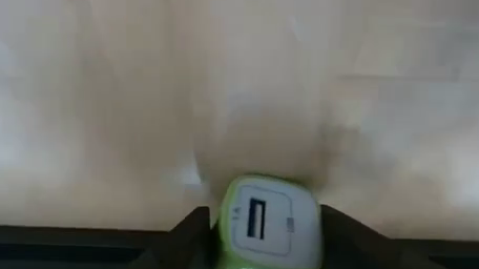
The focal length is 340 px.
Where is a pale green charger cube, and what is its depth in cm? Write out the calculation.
Pixel: (270, 257)
Edges: (220, 237), (322, 251)
Size in the image = √((322 − 220)² + (251 − 237)²) = 103 px
Actual size ≈ 2.9 cm
Distance = focal length × actual size ÷ size in the image = 340 × 2.9 ÷ 103 = 9.6 cm
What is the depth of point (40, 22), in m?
0.07
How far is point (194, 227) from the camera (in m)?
0.09
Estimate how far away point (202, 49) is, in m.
0.07
